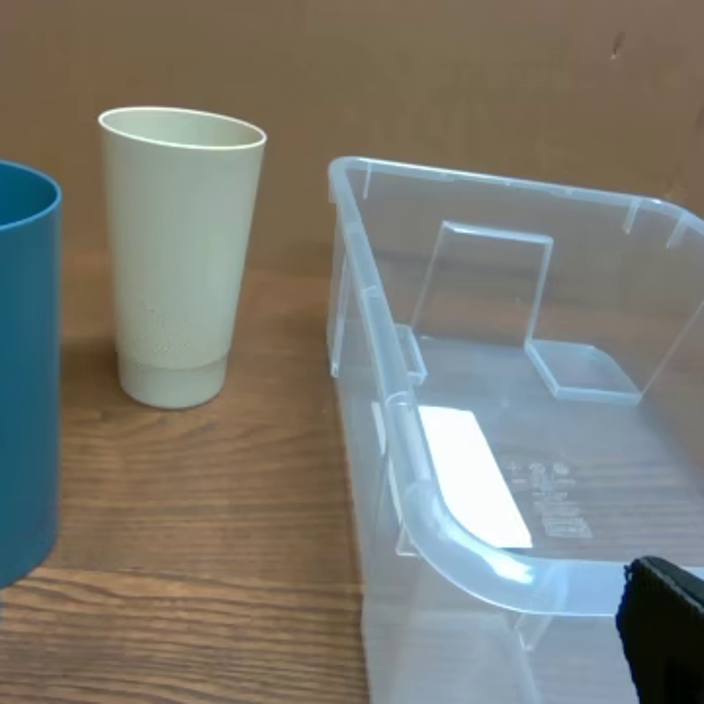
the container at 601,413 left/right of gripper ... Right.
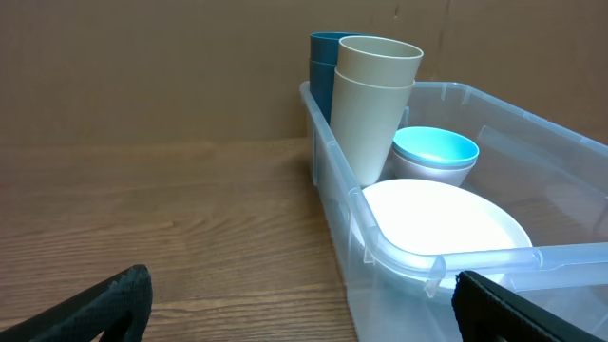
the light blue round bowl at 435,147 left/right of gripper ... Right.
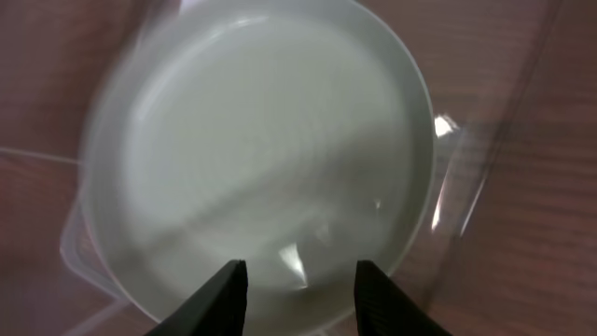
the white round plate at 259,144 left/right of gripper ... Left.
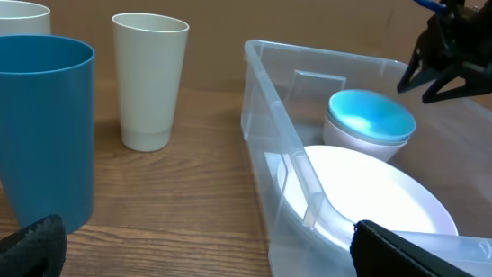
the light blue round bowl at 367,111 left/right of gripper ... Right.
